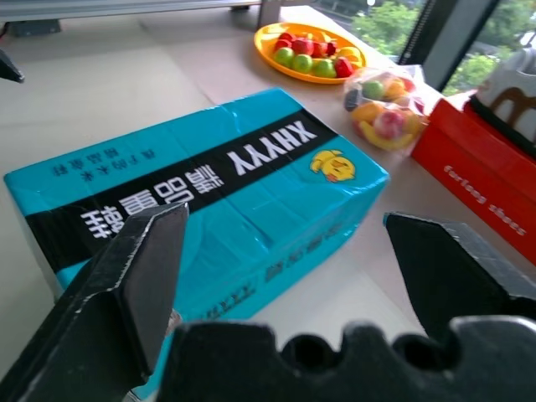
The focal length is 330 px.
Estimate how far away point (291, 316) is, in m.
0.25
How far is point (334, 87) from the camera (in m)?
0.51
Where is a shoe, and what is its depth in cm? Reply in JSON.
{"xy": [503, 100], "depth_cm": 31.0}
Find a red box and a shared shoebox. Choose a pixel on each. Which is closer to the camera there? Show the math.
Red box: at (466, 154), depth ≈ 35.3 cm
Shared shoebox: at (278, 190), depth ≈ 21.7 cm
Compare the depths: 21.7 < 35.3
Closer to the camera: shared shoebox
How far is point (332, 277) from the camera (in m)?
0.28
